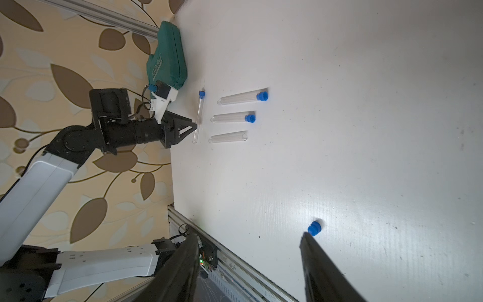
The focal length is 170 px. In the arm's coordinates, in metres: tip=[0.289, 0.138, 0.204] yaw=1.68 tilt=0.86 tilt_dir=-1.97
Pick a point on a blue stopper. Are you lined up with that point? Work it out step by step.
Blue stopper: pixel (262, 97)
Spot straight below the gripper: (348, 179)
Offset right in the picture ≈ -0.144 m
Offset up in the picture ≈ 0.120 m
Picture right, in the arm's axes = (cos(yaw), sin(yaw)) = (cos(1.68), sin(1.68)) = (-0.109, 0.994)
Picture up, in the arm's axes = (-sin(yaw), cos(yaw)) = (-0.994, -0.109)
Move = offset right × picture right + offset up × picture up = -0.144 × (-0.109, 0.994) + 0.120 × (-0.994, -0.109) = (-0.104, -0.156) m
Target = tip + move = (0.289, 0.138) + (-0.104, -0.156) = (0.185, -0.018) m
Distance to move = √((-0.104)² + (-0.156)²) = 0.187 m
Lined up (within 0.02 m)? 0.187 ≥ 0.02, so no
